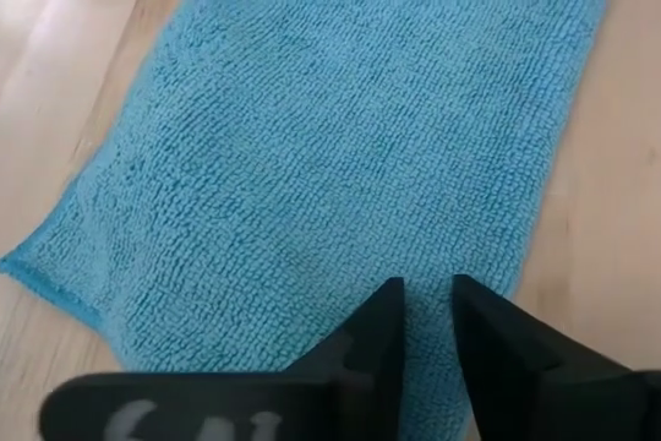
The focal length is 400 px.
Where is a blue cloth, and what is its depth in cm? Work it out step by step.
Pixel: (321, 163)
Opposite edges: (124, 107), (528, 236)
Size in pixels = √((528 - 124)² + (236 - 107)²) = 424 px
Actual size ≈ 14.1 cm
Distance from the camera = focal length × actual size / size in pixels = 400 × 14.1 / 424 = 13.3 cm
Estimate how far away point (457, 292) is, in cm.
9.7
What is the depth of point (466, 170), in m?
0.123
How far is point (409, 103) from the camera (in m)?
0.132
